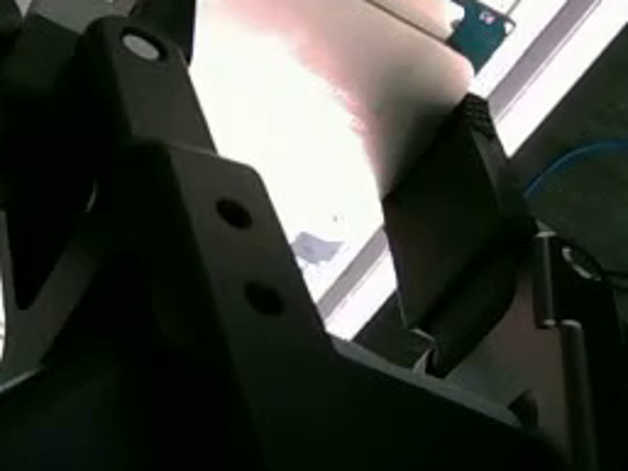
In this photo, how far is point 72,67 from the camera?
0.359 ft

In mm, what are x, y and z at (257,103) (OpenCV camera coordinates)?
(-8, -20, 142)

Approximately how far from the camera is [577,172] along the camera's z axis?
1358mm

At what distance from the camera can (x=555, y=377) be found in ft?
0.329

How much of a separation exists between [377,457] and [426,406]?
0.015m

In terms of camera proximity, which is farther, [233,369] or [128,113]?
[128,113]

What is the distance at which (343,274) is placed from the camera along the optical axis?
37.2 cm

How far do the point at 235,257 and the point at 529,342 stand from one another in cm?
4.4

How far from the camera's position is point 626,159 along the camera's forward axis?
1.349 meters

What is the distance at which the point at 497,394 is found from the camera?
111mm

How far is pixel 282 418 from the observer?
71mm

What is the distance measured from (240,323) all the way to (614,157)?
1341mm

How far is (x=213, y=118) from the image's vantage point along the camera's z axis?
0.141 metres

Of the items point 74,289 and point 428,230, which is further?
point 428,230

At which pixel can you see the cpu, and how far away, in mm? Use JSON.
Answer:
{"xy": [306, 64], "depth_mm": 142}

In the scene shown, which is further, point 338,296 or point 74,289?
point 338,296

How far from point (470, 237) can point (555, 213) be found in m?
1.301

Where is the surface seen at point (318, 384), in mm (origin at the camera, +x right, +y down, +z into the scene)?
(0, 11, 76)
